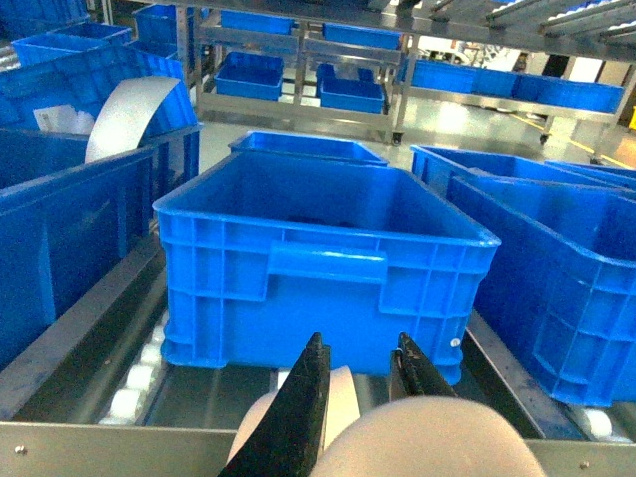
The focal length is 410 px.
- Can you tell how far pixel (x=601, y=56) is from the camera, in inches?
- It's 42.0 in away.
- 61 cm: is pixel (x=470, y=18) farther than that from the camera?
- yes
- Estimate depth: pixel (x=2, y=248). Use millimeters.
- The depth is 358 mm.
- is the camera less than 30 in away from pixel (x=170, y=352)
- yes
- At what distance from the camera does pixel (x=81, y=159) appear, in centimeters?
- Around 72.9 cm.
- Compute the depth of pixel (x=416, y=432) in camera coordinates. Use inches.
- Looks like 2.5 in.
